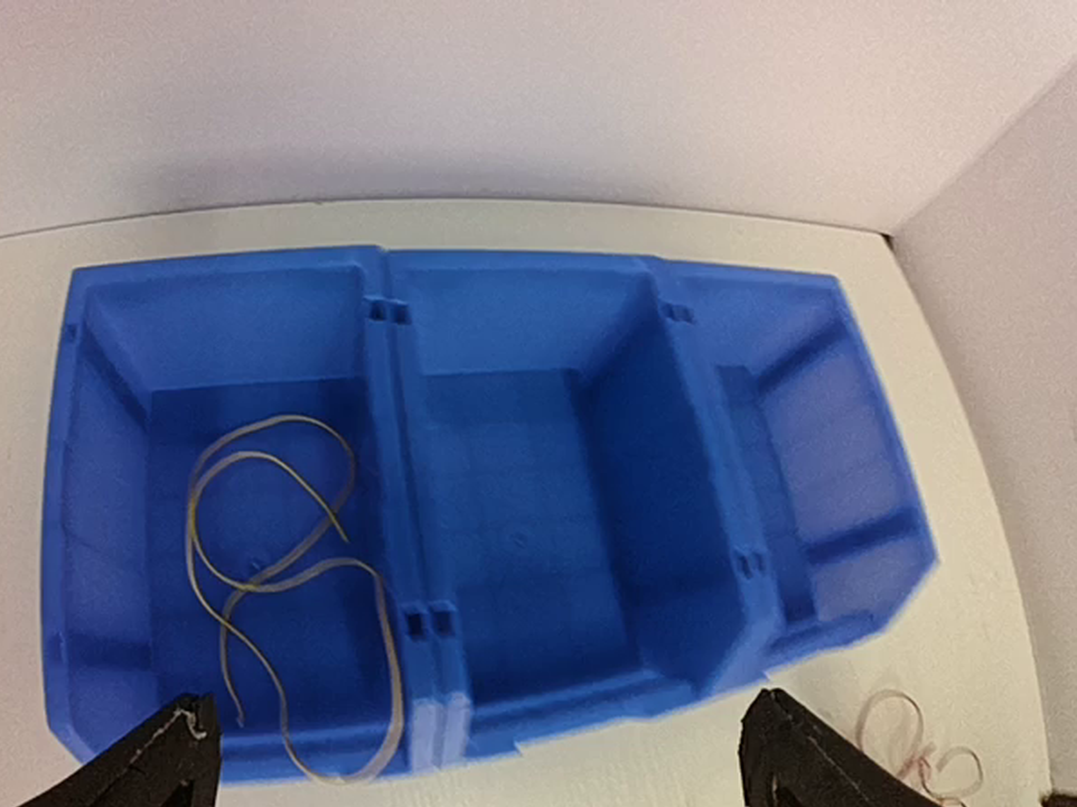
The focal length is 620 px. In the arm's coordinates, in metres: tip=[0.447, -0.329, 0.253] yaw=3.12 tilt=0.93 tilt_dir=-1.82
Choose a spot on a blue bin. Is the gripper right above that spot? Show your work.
Blue bin: at (633, 497)
Spot straight below the gripper: (351, 710)
Error right in the picture ≈ 0.150 m
Error up in the picture ≈ 0.122 m
Picture right, in the arm's axes = (cos(yaw), sin(yaw)) = (cos(3.12), sin(3.12)) = (-1.000, 0.022)
Picture up, in the arm's axes = (-sin(yaw), cos(yaw)) = (-0.022, -1.000)
Move = error right × picture right + error up × picture up = 0.150 × (-1.000, 0.022) + 0.122 × (-0.022, -1.000) = (-0.153, -0.119) m
Goal = tip + move = (0.447, -0.329) + (-0.153, -0.119) = (0.294, -0.448) m
Distance to move = √((-0.153)² + (-0.119)²) = 0.194 m
Lined up (within 0.02 m)? 0.194 ≥ 0.02, so no
